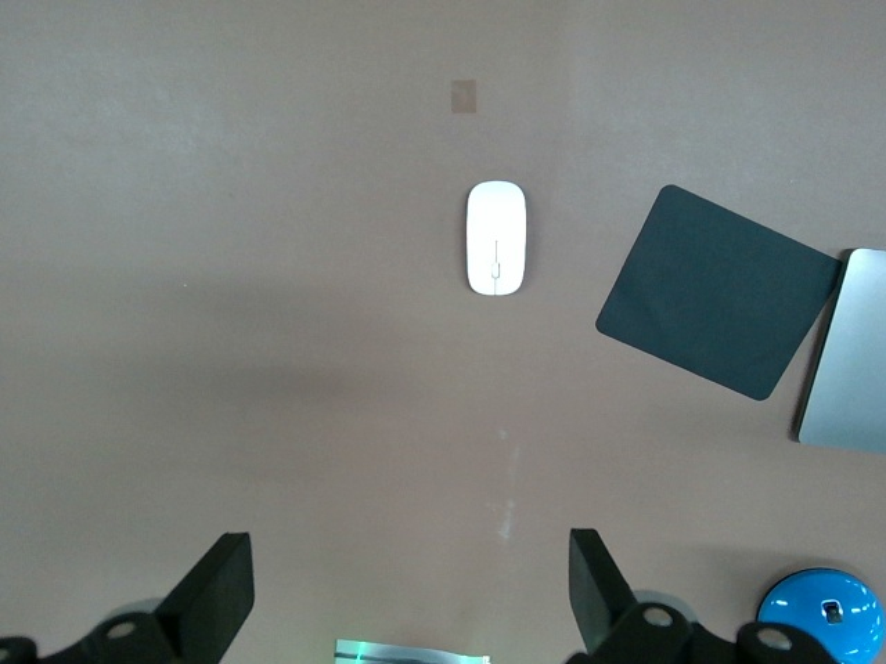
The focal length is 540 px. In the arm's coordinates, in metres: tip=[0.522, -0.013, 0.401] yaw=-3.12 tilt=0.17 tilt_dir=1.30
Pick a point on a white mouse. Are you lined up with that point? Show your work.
White mouse: pixel (496, 204)
Going straight down, the gripper lands at: (455, 301)
Error right in the image ≈ 0.041 m
Error up in the image ≈ 0.099 m
Image right, in the arm's axes = (cos(yaw), sin(yaw)) = (cos(-3.12), sin(-3.12)) = (-1.000, -0.022)
Image up, in the arm's axes = (-sin(yaw), cos(yaw)) = (0.022, -1.000)
Move = error right × image right + error up × image up = 0.041 × (-1.000, -0.022) + 0.099 × (0.022, -1.000) = (-0.039, -0.100) m
Goal = tip + move = (0.522, -0.013) + (-0.039, -0.100) = (0.483, -0.113) m
Length of the move = √((-0.039)² + (-0.100)²) = 0.107 m
Lined up (within 0.02 m)? 0.107 ≥ 0.02, so no
